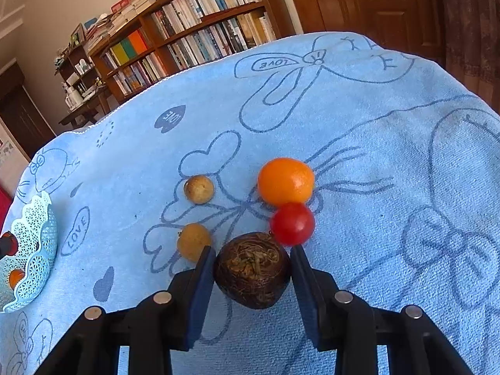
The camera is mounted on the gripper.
Tell me how wide the tan fruit at pixel 199,187 is.
(A) 4.0in
(B) 1.0in
(C) 0.5in
(D) 2.0in
(B) 1.0in

For a two-finger grasp, how wide is the brown fruit at pixel 251,266?
(A) 2.6in
(B) 1.4in
(B) 1.4in

Now determine: the red tomato at pixel 293,222 or the brown fruit at pixel 251,266, which is farther from the camera?
(A) the brown fruit
(B) the red tomato
(B) the red tomato

